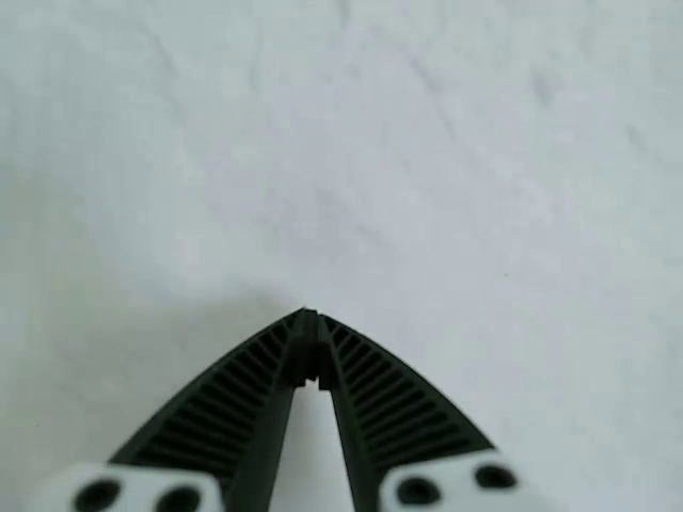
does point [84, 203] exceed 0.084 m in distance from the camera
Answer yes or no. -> Yes.
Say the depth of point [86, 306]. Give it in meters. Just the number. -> 0.143
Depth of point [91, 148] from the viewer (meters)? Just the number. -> 0.151
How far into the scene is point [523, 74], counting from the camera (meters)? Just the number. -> 0.146
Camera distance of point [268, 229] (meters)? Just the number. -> 0.144
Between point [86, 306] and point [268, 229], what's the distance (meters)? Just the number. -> 0.058
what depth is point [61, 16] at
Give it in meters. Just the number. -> 0.158
